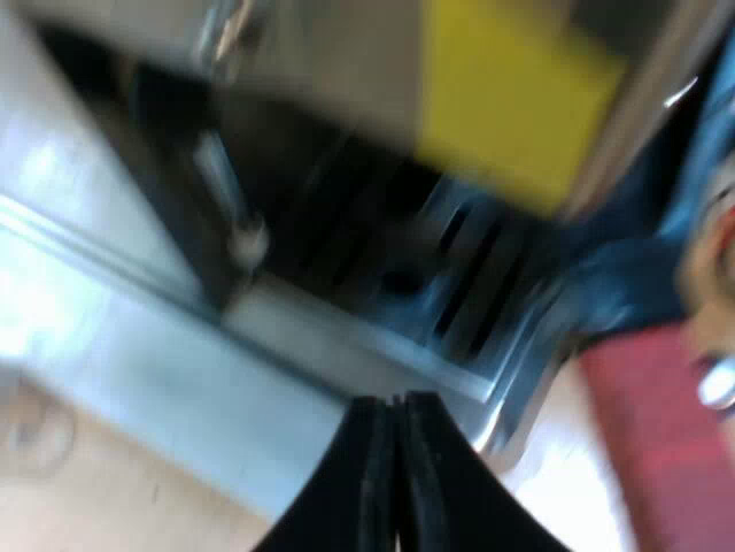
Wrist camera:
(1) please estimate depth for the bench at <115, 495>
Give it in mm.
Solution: I'd say 297 millimeters.
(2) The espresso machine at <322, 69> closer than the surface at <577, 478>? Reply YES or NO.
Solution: YES
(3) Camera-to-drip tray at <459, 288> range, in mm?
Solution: About 279 millimeters.
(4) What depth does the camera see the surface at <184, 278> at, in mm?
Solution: The depth is 282 millimeters.
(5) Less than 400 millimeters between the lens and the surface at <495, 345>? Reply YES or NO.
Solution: YES
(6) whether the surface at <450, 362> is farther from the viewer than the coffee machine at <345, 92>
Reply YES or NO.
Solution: YES
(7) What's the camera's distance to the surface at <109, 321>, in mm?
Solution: About 275 millimeters from the camera.
